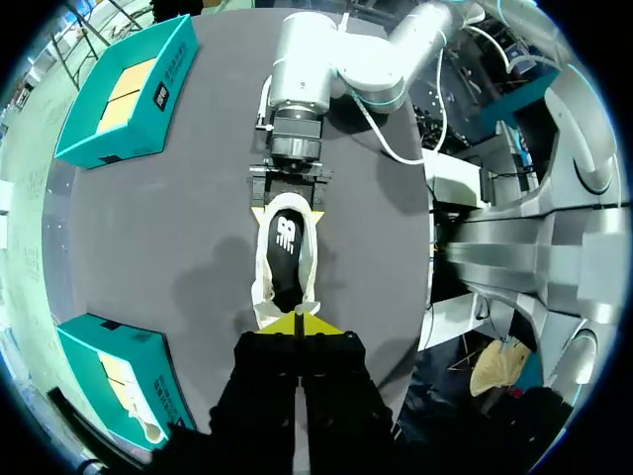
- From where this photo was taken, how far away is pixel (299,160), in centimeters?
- About 30.1 cm.
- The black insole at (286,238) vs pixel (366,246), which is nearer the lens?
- The black insole at (286,238).
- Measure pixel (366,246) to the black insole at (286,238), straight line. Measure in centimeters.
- About 16.9 cm.
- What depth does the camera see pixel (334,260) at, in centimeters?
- About 40.4 cm.
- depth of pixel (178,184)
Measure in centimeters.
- About 35.5 cm.
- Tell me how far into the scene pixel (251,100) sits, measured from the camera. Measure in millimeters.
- About 379 mm.
